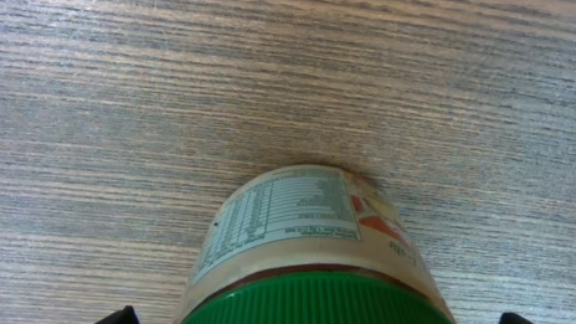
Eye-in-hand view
[INFO] real distance the spot at <490, 106> to the spot at <35, 45>: 5 inches
[INFO] real distance the spot at <436, 35> to the spot at <158, 67>: 3 inches
[INFO] real distance the spot at <248, 157> to the spot at <78, 80>: 2 inches
[INFO] viewer distance to the spot at <248, 157>: 5 inches
[INFO] depth reading for the spot at <35, 45>: 5 inches
[INFO] depth of the spot at <78, 80>: 5 inches
